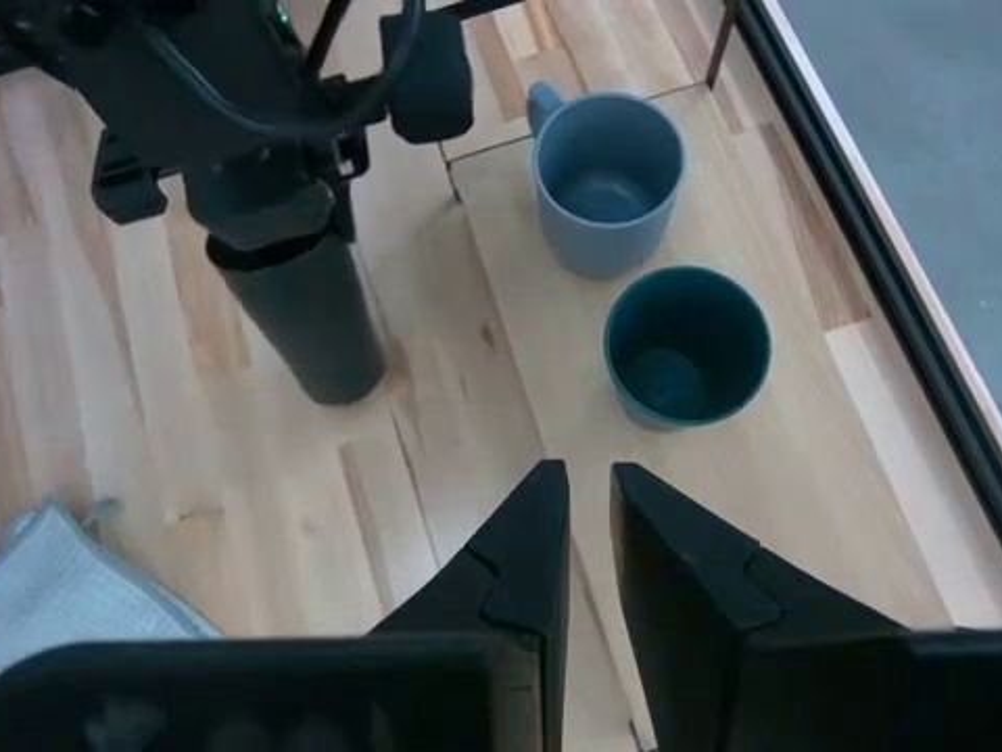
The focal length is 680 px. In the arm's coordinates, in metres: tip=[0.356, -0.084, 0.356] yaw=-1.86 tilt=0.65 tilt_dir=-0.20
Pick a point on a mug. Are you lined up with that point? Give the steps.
Mug: at (608, 186)
Spot straight below the gripper: (593, 551)
Gap right in the picture ≈ 0.015 m
Gap up in the picture ≈ 0.242 m
Picture right, in the arm's axes = (cos(yaw), sin(yaw)) = (cos(-1.86), sin(-1.86)) = (-0.285, -0.958)
Picture up, in the arm's axes = (-sin(yaw), cos(yaw)) = (0.958, -0.285)
Move = gap right × picture right + gap up × picture up = 0.015 × (-0.285, -0.958) + 0.242 × (0.958, -0.285) = (0.228, -0.083) m
Target = tip + move = (0.356, -0.084) + (0.228, -0.083) = (0.584, -0.167) m
Length of the move = √(0.228² + (-0.083)²) = 0.243 m
Lined up (within 0.02 m)? 0.243 ≥ 0.02, so no
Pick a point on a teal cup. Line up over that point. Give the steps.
Teal cup: at (685, 343)
Spot straight below the gripper: (593, 551)
Gap right in the picture ≈ 0.060 m
Gap up in the picture ≈ 0.125 m
Picture right, in the arm's axes = (cos(yaw), sin(yaw)) = (cos(-1.86), sin(-1.86)) = (-0.285, -0.958)
Picture up, in the arm's axes = (-sin(yaw), cos(yaw)) = (0.958, -0.285)
Move = gap right × picture right + gap up × picture up = 0.060 × (-0.285, -0.958) + 0.125 × (0.958, -0.285) = (0.103, -0.093) m
Target = tip + move = (0.356, -0.084) + (0.103, -0.093) = (0.459, -0.177) m
Length of the move = √(0.103² + (-0.093)²) = 0.139 m
Lined up to begin with (within 0.02 m)? 0.139 ≥ 0.02, so no
